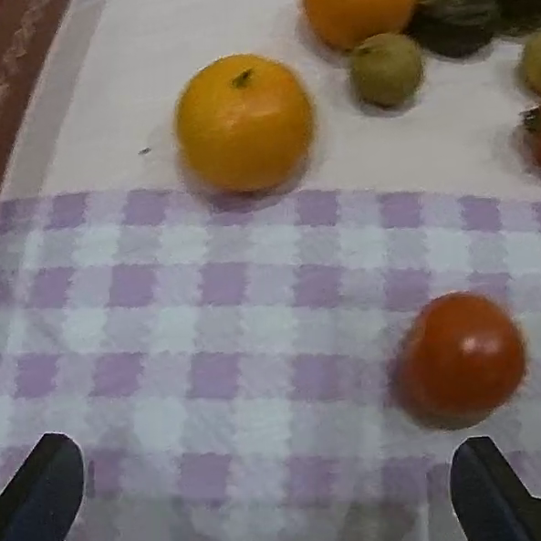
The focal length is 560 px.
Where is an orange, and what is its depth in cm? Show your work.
Pixel: (244, 114)
Endpoints: (174, 123), (313, 123)
Span in pixels = 313 - 174 = 139 px
Actual span ≈ 3.9 cm
Distance = focal length × actual span / span in pixels = 560 × 3.9 / 139 = 15.7 cm
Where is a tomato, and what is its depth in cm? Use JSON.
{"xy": [462, 357], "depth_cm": 12.3}
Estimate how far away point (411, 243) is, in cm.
16.2
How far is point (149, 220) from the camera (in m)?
0.17
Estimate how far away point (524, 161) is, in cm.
17.6
